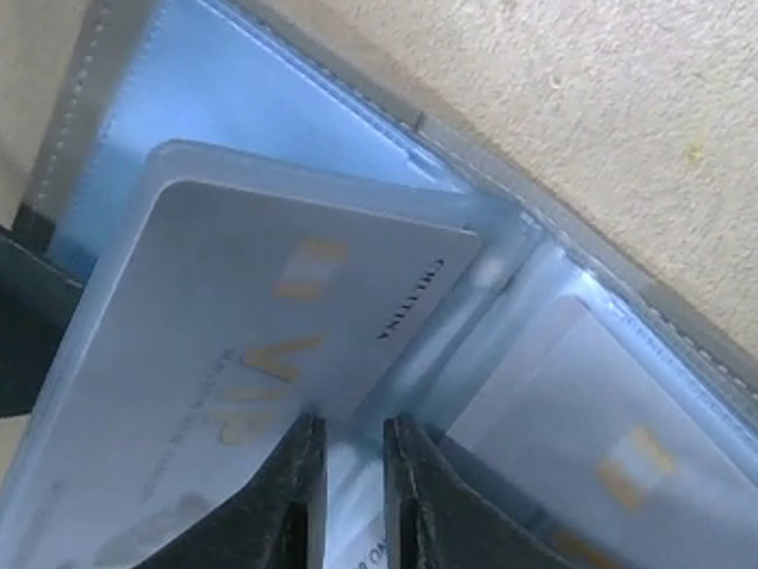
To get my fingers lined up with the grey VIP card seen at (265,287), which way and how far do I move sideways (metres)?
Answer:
left 0.012
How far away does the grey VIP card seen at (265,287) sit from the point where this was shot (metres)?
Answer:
0.114
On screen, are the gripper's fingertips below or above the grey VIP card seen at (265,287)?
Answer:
below
